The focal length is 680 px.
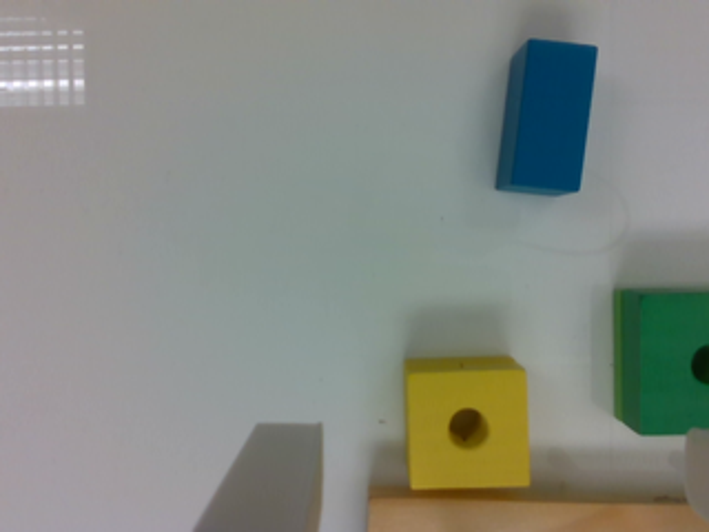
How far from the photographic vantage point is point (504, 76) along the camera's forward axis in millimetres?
308

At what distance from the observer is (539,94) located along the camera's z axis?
0.932 feet

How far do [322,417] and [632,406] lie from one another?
0.449 ft

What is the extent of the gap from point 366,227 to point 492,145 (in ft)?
0.224

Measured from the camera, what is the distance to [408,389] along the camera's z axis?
0.287 meters

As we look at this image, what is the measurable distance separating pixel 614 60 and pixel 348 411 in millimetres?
199

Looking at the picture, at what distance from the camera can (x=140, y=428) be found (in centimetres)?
31.7

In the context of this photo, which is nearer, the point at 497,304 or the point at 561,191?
the point at 561,191

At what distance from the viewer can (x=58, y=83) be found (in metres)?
0.310

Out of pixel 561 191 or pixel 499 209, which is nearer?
pixel 561 191

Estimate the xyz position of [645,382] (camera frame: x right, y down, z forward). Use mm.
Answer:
(121, 49, 287)

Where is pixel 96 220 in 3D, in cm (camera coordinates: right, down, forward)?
(-11.9, -2.0, 31.3)

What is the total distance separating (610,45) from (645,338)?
131mm

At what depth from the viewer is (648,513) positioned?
0.991ft

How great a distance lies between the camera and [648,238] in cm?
31.1

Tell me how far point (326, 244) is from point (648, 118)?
156 millimetres

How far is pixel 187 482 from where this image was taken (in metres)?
0.318

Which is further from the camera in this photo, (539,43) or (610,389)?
(610,389)

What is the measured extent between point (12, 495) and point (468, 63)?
290 millimetres

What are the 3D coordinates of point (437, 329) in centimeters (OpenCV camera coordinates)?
(3.8, 3.0, 31.4)

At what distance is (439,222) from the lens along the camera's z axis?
31.2cm
